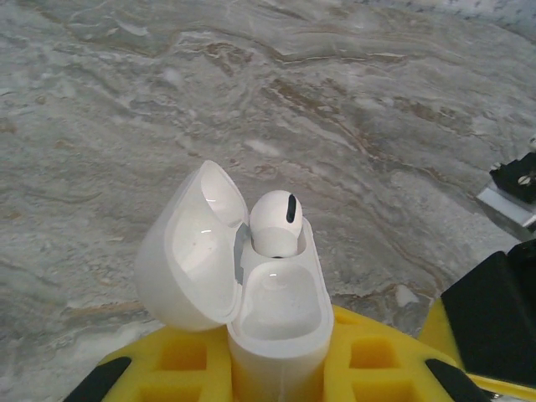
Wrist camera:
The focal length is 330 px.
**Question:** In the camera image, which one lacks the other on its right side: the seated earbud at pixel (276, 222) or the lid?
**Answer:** the seated earbud

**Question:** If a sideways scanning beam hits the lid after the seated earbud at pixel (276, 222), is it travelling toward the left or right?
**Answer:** left

